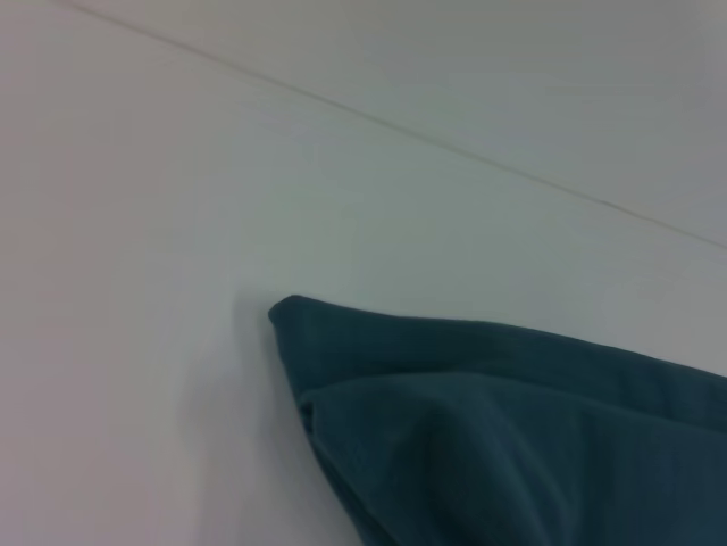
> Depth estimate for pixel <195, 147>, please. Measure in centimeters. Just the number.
28.3
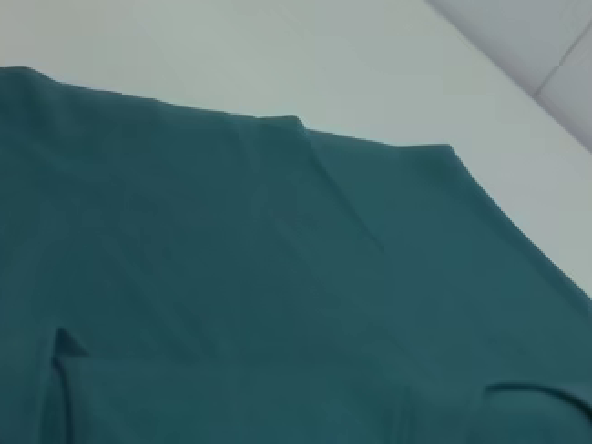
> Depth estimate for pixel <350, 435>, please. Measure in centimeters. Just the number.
39.6
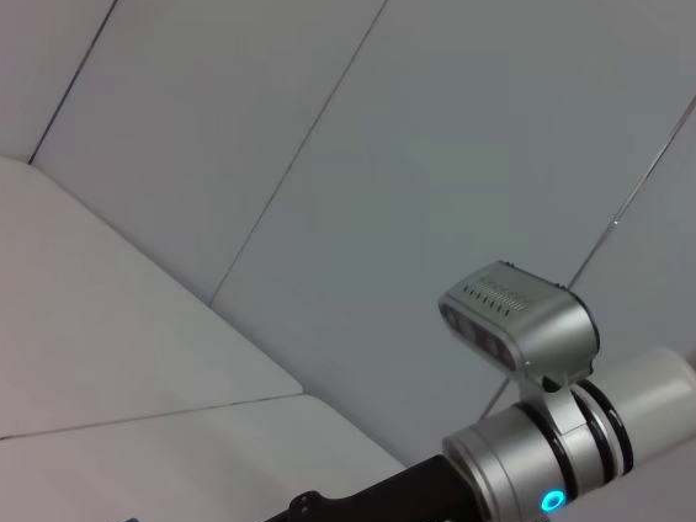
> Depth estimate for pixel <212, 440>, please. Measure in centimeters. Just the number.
67.4
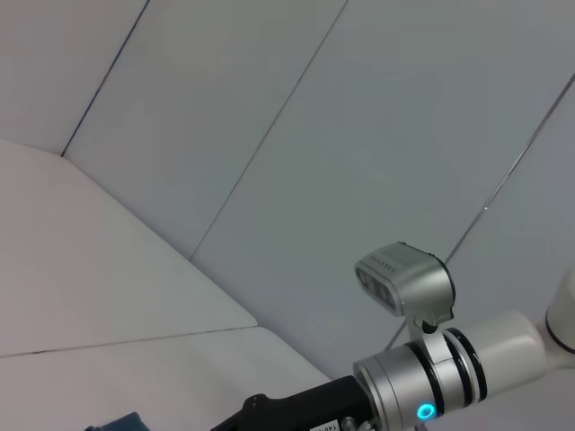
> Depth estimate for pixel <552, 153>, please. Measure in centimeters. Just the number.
79.3
